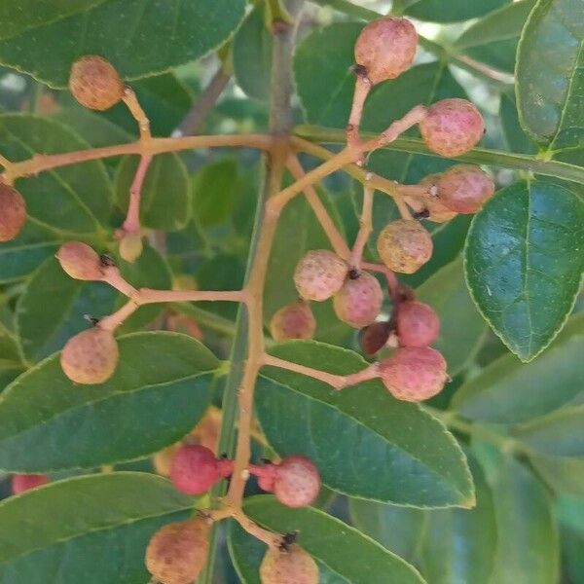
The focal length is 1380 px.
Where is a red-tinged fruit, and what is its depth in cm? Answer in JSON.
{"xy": [414, 373], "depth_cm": 11.0}
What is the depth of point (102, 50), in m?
0.12
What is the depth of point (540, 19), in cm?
10.8
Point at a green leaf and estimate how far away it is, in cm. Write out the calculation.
Pixel: (359, 433)
Endpoints: (262, 375), (472, 499)
Size in the image = sqrt((472 - 262)**2 + (499 - 375)**2) = 244 px
Real size ~ 2.0 cm
Distance from the camera = focal length * real size / size in the image = 1380 * 2.0 / 244 = 11.3 cm
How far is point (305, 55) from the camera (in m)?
0.14
